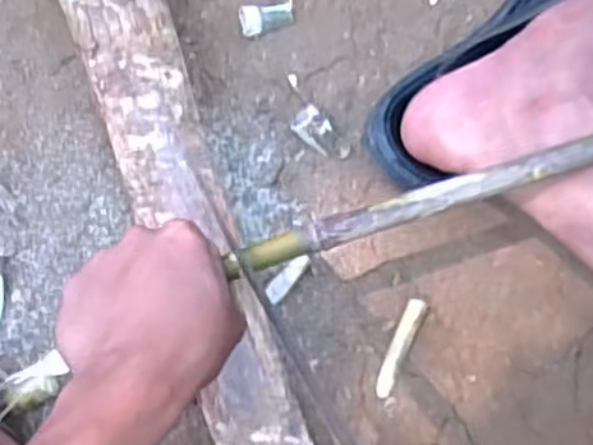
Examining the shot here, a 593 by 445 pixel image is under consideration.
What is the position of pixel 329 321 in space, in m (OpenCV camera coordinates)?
(0.022, 0.071, 0.602)

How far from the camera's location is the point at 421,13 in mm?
640

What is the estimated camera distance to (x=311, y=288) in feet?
1.97

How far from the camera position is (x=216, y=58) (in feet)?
2.03

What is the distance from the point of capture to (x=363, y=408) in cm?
59.5

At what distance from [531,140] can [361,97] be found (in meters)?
0.15

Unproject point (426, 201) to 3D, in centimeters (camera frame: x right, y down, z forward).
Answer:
(6.8, -1.1, 46.2)

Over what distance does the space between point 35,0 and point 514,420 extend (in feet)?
1.50

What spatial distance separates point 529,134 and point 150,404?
0.936 feet

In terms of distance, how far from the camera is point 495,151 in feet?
1.74

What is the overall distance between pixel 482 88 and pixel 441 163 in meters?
0.05

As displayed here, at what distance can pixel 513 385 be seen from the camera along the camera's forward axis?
0.61 m

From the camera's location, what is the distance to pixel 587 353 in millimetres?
620

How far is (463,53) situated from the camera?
605 mm

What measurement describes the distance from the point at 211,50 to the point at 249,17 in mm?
36

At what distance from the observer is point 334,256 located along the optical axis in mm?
605

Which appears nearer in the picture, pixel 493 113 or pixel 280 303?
pixel 493 113

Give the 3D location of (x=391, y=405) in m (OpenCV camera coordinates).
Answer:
(0.066, 0.129, 0.597)

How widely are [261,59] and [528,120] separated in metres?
0.20
